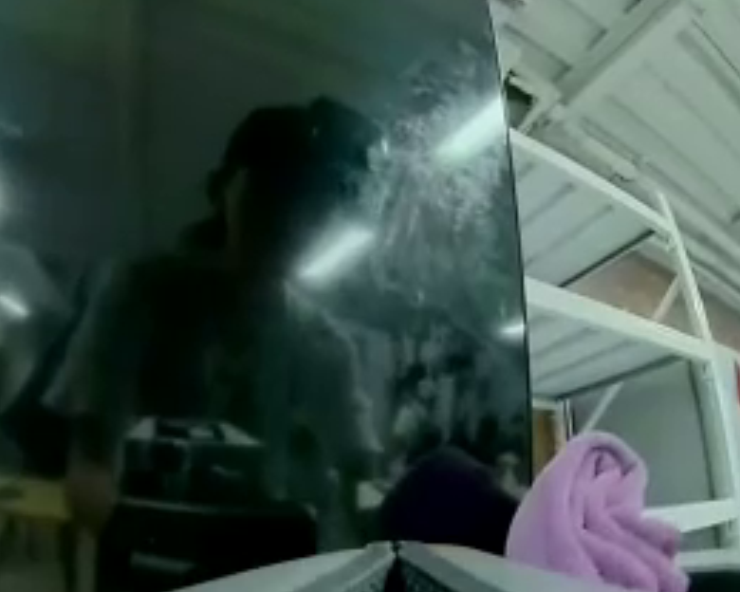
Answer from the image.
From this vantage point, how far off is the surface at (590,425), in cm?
133.5 cm.
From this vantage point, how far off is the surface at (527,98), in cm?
161.2 cm.
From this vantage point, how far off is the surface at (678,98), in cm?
179.7 cm.
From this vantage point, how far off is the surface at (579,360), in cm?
105.7 cm.
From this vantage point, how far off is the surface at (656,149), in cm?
210.5 cm.
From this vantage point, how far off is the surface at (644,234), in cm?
121.1 cm.
